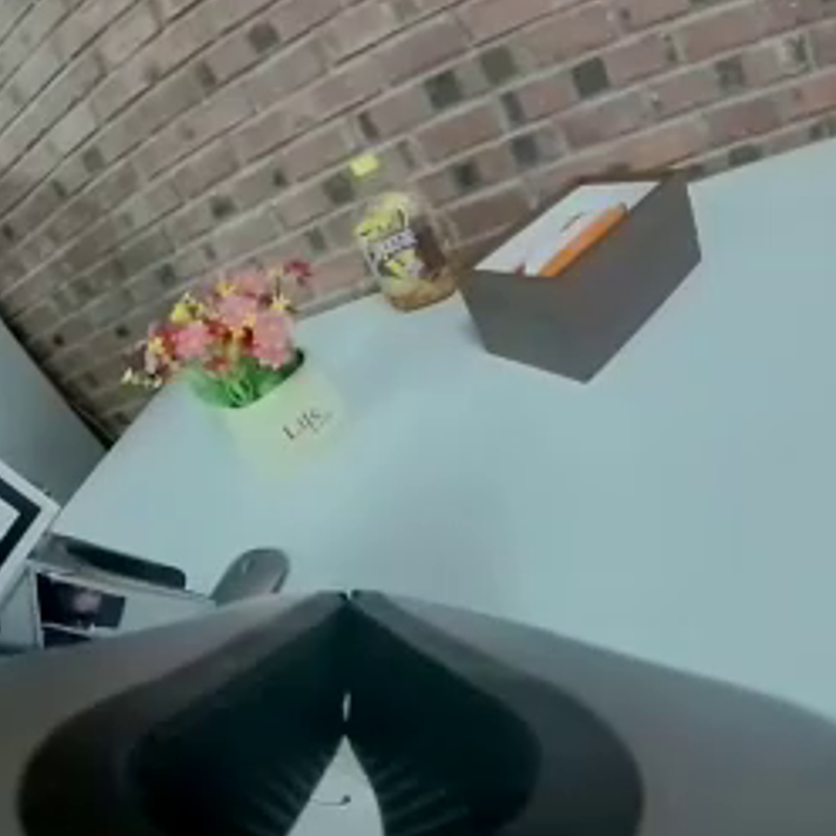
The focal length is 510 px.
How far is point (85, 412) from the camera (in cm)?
113.2
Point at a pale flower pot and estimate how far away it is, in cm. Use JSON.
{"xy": [284, 426], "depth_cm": 47.7}
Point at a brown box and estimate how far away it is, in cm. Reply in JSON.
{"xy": [561, 325], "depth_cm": 37.0}
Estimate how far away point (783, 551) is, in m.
0.206
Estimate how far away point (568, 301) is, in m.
0.360
